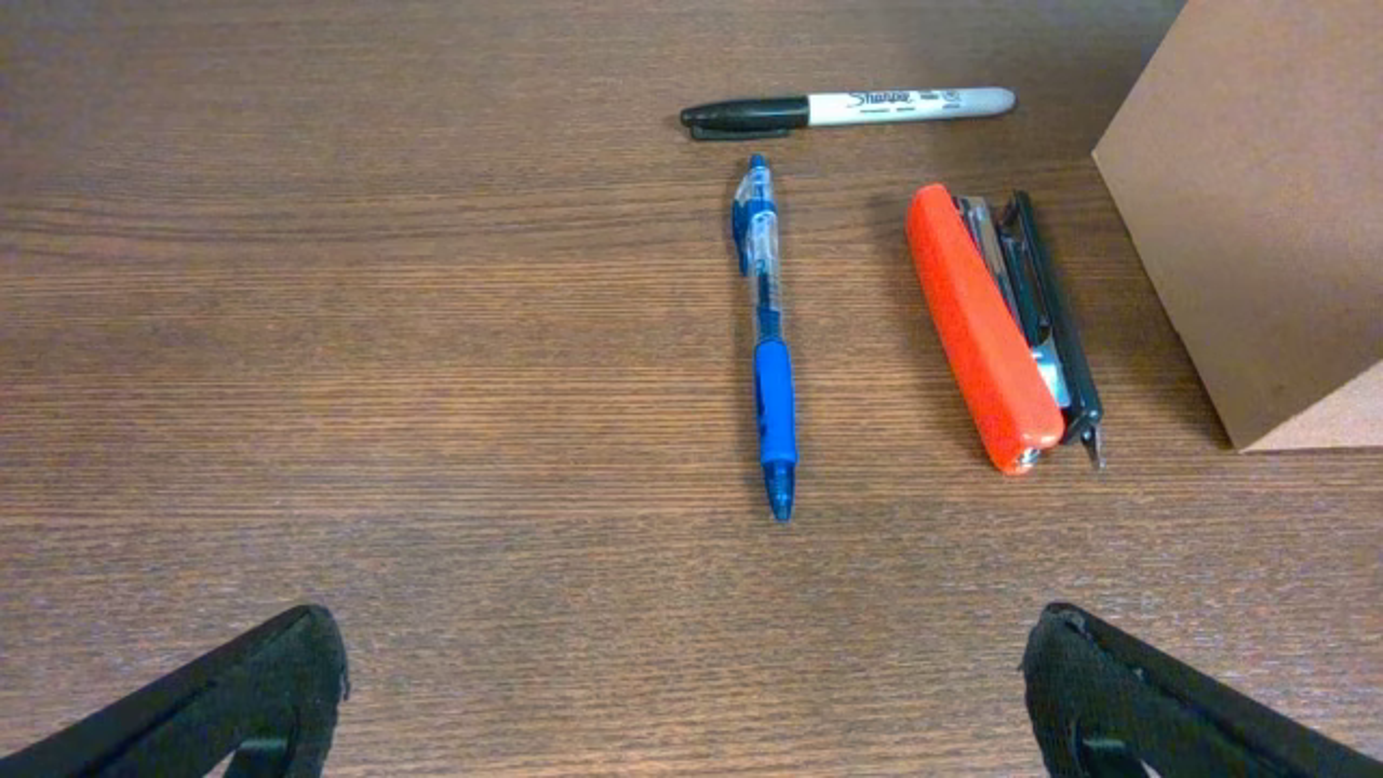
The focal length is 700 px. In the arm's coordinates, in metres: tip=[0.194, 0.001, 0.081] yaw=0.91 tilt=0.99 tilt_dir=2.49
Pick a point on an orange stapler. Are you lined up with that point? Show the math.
Orange stapler: at (986, 273)
Spot straight below the gripper: (690, 715)
Offset right in the image: about 0.094 m
Offset up in the image: about 0.127 m
Image right, in the arm's axes = (cos(yaw), sin(yaw)) = (cos(0.91), sin(0.91)) = (0.614, 0.790)
Image up, in the arm's axes = (-sin(yaw), cos(yaw)) = (-0.790, 0.614)
Move = offset right * image right + offset up * image up = 0.094 * (0.614, 0.790) + 0.127 * (-0.790, 0.614) = (-0.043, 0.152) m
New position = tip + move = (0.194, 0.001) + (-0.043, 0.152) = (0.151, 0.153) m
Distance to move = sqrt((-0.043)^2 + 0.152^2) = 0.158 m
Lined up (within 0.02 m)? 0.158 >= 0.02, so no
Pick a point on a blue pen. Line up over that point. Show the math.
Blue pen: at (757, 212)
Spot straight below the gripper: (690, 715)
Offset right in the image: about 0.023 m
Offset up in the image: about 0.163 m
Image right, in the arm's axes = (cos(yaw), sin(yaw)) = (cos(0.91), sin(0.91)) = (0.614, 0.790)
Image up, in the arm's axes = (-sin(yaw), cos(yaw)) = (-0.790, 0.614)
Move = offset right * image right + offset up * image up = 0.023 * (0.614, 0.790) + 0.163 * (-0.790, 0.614) = (-0.115, 0.118) m
New position = tip + move = (0.194, 0.001) + (-0.115, 0.118) = (0.079, 0.119) m
Distance to move = sqrt((-0.115)^2 + 0.118^2) = 0.165 m
Lined up to begin with (within 0.02 m)? 0.165 >= 0.02, so no
